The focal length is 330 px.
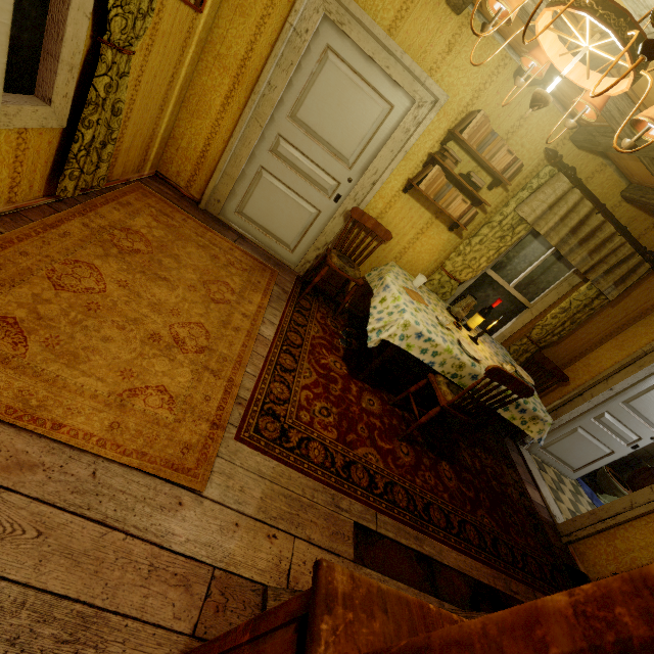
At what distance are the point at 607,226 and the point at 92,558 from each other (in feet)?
15.6

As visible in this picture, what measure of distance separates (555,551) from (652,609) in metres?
4.03

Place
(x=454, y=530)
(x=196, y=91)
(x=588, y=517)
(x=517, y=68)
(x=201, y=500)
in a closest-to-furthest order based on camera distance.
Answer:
(x=201, y=500) → (x=454, y=530) → (x=517, y=68) → (x=196, y=91) → (x=588, y=517)

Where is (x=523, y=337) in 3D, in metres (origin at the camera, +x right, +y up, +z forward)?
(2.56, -0.14, 4.26)

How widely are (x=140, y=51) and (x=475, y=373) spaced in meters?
3.65

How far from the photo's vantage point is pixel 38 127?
1.89 meters

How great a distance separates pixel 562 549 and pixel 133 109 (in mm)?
5775

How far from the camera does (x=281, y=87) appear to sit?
10.3ft

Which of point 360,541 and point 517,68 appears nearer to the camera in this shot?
point 360,541

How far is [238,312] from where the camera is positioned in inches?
111

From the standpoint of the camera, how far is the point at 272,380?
2.50 metres

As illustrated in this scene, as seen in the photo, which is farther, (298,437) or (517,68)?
(517,68)

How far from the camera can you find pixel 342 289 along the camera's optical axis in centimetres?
394

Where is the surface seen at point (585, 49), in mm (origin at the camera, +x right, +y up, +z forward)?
(1036, 1114, 1313)

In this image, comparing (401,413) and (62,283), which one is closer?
(62,283)

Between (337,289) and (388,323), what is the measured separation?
3.83 feet

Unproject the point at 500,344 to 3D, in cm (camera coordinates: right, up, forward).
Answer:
(224, -23, 424)

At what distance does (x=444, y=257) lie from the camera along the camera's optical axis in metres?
3.89

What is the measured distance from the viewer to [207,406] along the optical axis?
2.00m

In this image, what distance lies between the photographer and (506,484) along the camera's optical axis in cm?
361

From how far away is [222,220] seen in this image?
3.85 m

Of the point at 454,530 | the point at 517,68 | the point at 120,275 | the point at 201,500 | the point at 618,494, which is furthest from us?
the point at 618,494

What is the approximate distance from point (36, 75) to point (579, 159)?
4.40 meters
